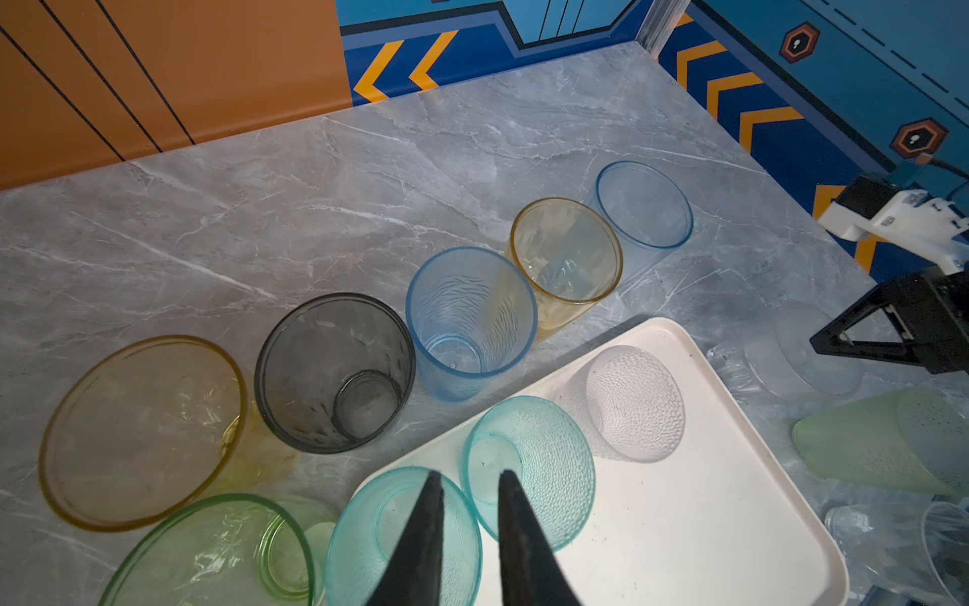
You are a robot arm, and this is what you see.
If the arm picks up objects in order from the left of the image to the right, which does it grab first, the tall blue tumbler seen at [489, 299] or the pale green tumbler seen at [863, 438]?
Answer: the tall blue tumbler
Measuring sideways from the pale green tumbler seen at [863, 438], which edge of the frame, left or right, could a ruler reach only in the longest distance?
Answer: left
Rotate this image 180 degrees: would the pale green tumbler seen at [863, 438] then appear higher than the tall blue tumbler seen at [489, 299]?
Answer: yes
